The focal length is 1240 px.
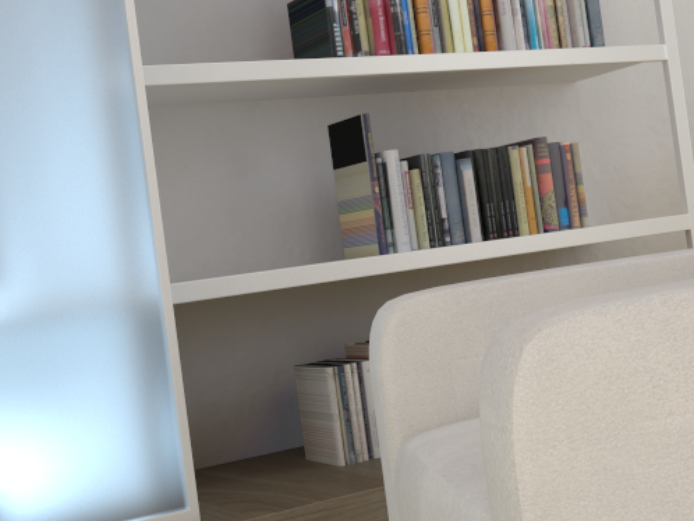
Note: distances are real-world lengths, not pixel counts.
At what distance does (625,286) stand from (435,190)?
3.80 ft

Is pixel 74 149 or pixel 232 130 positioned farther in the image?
pixel 232 130

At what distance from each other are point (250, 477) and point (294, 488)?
25 cm

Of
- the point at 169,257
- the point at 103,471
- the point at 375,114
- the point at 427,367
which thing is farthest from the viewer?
the point at 375,114

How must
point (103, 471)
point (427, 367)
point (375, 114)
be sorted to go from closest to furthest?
point (427, 367), point (103, 471), point (375, 114)

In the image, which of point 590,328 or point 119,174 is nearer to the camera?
point 590,328

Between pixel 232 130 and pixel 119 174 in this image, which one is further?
pixel 232 130

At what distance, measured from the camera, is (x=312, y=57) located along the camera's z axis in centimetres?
297

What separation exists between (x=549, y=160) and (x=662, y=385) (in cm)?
211

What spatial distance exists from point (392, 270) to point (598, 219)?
1.09 m

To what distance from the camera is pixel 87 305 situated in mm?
2323

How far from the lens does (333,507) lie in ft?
8.18

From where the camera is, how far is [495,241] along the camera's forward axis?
118 inches

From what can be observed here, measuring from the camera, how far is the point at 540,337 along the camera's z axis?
3.56 ft

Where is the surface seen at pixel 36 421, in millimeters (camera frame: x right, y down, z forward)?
(-555, 288, 2273)

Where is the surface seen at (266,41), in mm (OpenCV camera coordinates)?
(-210, -578, 3256)

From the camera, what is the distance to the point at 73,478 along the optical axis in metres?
2.30

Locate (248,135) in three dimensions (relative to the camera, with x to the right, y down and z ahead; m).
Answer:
(-0.25, -0.32, 3.22)

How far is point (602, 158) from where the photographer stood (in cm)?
374

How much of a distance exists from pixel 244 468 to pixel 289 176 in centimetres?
77

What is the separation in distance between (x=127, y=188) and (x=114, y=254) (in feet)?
0.42

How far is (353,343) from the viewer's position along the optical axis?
3091 mm

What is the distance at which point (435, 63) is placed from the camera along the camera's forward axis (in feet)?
9.68
